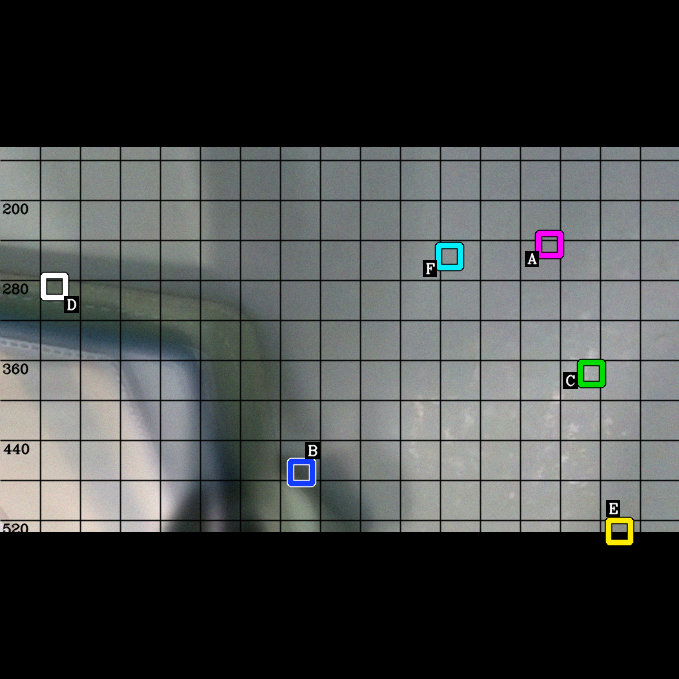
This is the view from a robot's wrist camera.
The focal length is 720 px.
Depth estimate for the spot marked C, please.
Around 102 mm.
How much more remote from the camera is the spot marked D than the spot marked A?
Around 24 mm.
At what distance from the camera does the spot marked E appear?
Around 125 mm.
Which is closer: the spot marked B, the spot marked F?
The spot marked F.
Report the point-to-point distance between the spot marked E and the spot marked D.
Around 102 mm.
